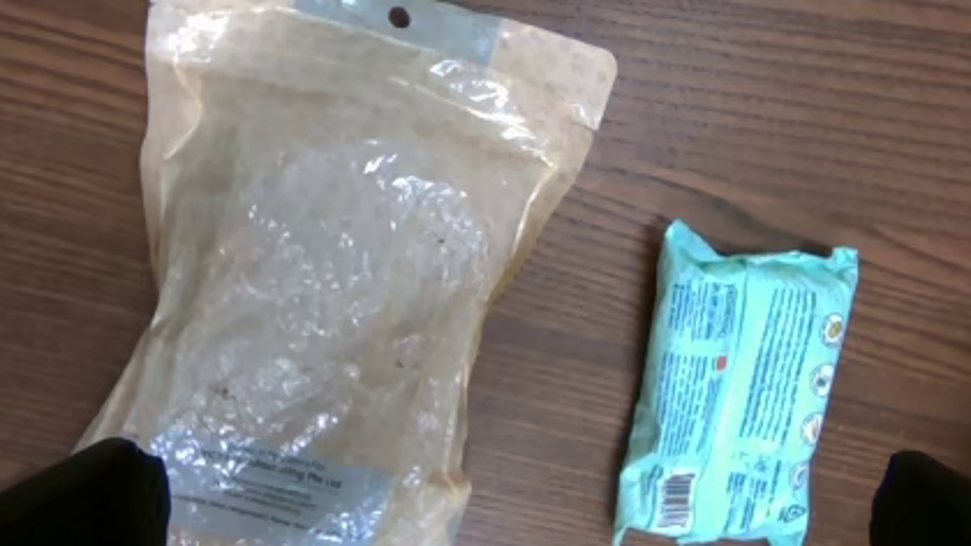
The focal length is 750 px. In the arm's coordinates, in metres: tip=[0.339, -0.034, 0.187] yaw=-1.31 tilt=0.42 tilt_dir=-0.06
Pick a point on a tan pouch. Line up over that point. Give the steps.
Tan pouch: pixel (377, 116)
Going straight down, the gripper lands at: (439, 292)
Offset right in the picture ≈ -0.020 m
Offset up in the picture ≈ 0.059 m
Picture right, in the arm's axes = (cos(yaw), sin(yaw)) = (cos(-1.31), sin(-1.31)) = (0.258, -0.966)
Picture up, in the arm's axes = (-sin(yaw), cos(yaw)) = (0.966, 0.258)
Move = offset right × picture right + offset up × picture up = -0.020 × (0.258, -0.966) + 0.059 × (0.966, 0.258) = (0.052, 0.035) m
Goal = tip + move = (0.339, -0.034) + (0.052, 0.035) = (0.391, 0.001) m
Distance to move = √(0.052² + 0.035²) = 0.063 m
Lined up to begin with (within 0.02 m)? 0.063 ≥ 0.02, so no
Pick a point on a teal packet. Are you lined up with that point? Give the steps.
Teal packet: pixel (752, 308)
Going straight down, the gripper lands at: (439, 292)
Offset right in the picture ≈ 0.114 m
Offset up in the picture ≈ -0.008 m
Picture right, in the arm's axes = (cos(yaw), sin(yaw)) = (cos(-1.31), sin(-1.31)) = (0.258, -0.966)
Picture up, in the arm's axes = (-sin(yaw), cos(yaw)) = (0.966, 0.258)
Move = offset right × picture right + offset up × picture up = 0.114 × (0.258, -0.966) + (-0.008) × (0.966, 0.258) = (0.022, -0.112) m
Goal = tip + move = (0.339, -0.034) + (0.022, -0.112) = (0.361, -0.146) m
Distance to move = √(0.022² + (-0.112)²) = 0.114 m
Lined up (within 0.02 m)? 0.114 ≥ 0.02, so no
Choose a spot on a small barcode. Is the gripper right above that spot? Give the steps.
Small barcode: pixel (676, 507)
Going straight down, the gripper lands at: (439, 292)
Offset right in the picture ≈ 0.092 m
Offset up in the picture ≈ -0.087 m
Picture right, in the arm's axes = (cos(yaw), sin(yaw)) = (cos(-1.31), sin(-1.31)) = (0.258, -0.966)
Picture up, in the arm's axes = (-sin(yaw), cos(yaw)) = (0.966, 0.258)
Move = offset right × picture right + offset up × picture up = 0.092 × (0.258, -0.966) + (-0.087) × (0.966, 0.258) = (-0.060, -0.111) m
Goal = tip + move = (0.339, -0.034) + (-0.060, -0.111) = (0.279, -0.145) m
Distance to move = √((-0.060)² + (-0.111)²) = 0.126 m
Lined up (within 0.02 m)? 0.126 ≥ 0.02, so no
